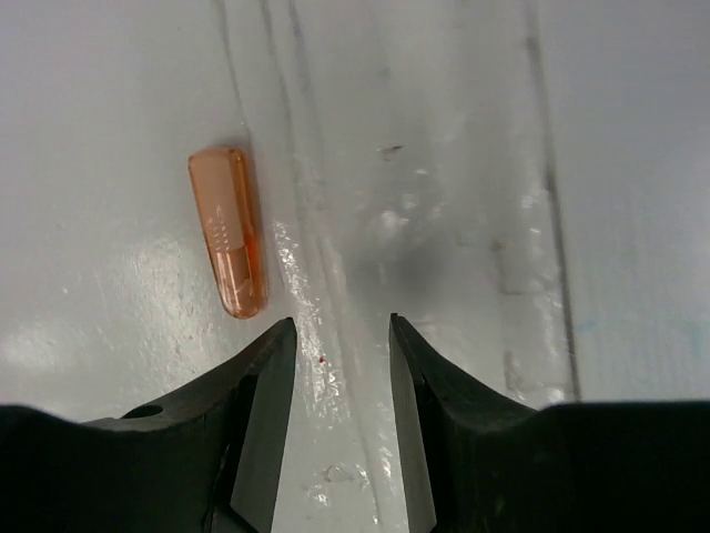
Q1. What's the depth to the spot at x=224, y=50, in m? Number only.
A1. 0.173

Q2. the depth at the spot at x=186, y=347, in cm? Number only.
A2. 22.7

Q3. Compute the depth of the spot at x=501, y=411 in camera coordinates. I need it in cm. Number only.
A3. 7.1

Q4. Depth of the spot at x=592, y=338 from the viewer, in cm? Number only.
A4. 14.6

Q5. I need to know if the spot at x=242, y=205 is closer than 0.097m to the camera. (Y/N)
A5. N.

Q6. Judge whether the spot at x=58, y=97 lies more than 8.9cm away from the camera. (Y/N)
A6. Y.

